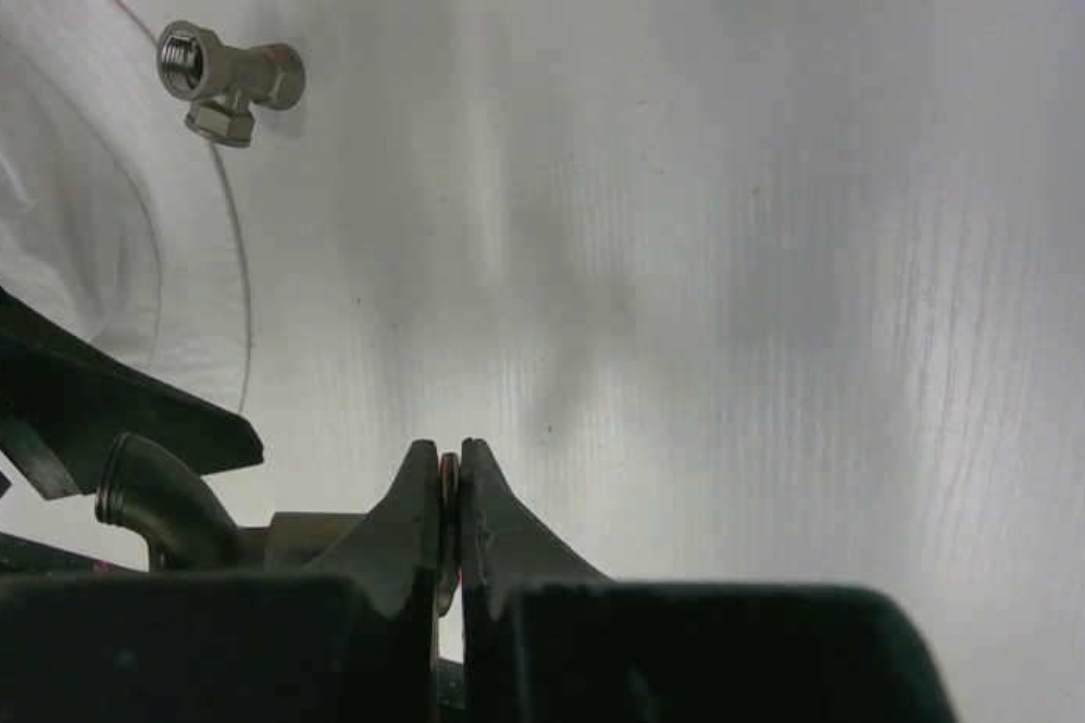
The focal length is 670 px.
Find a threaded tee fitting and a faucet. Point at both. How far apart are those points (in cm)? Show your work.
Threaded tee fitting: pixel (230, 73), depth ≈ 24.6 cm
Faucet: pixel (167, 506), depth ≈ 14.1 cm
Offset in the image plane ≈ 14.0 cm
Depth offset = 24.6 − 14.1 = 10.5 cm
Straight-line distance = √(offset in the image plane² + depth offset²) = √(14.0² + 10.5²) = 17.5 cm
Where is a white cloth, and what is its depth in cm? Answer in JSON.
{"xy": [3, 156], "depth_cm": 29.2}
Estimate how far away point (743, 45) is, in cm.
19.9
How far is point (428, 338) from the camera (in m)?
0.278
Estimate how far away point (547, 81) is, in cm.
22.9
